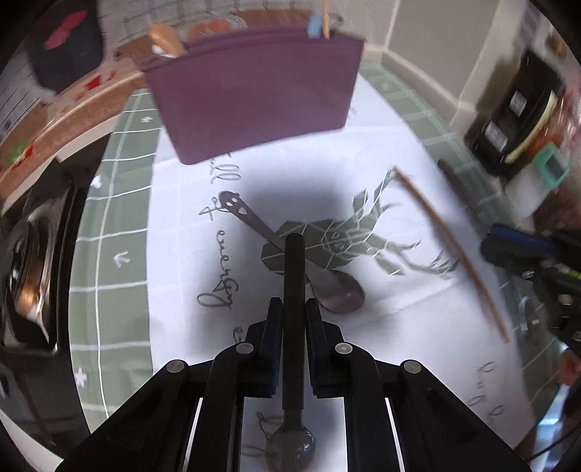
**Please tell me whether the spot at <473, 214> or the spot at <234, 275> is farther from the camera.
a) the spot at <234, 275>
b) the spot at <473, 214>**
b) the spot at <473, 214>

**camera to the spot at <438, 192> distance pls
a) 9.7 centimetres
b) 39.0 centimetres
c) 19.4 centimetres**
c) 19.4 centimetres

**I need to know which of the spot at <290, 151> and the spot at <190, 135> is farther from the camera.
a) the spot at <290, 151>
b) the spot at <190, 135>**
a) the spot at <290, 151>

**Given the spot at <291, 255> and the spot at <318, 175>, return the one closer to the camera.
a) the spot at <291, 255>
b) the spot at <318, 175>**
a) the spot at <291, 255>

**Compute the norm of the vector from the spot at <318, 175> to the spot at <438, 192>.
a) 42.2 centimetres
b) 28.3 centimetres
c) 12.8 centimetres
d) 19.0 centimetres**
c) 12.8 centimetres

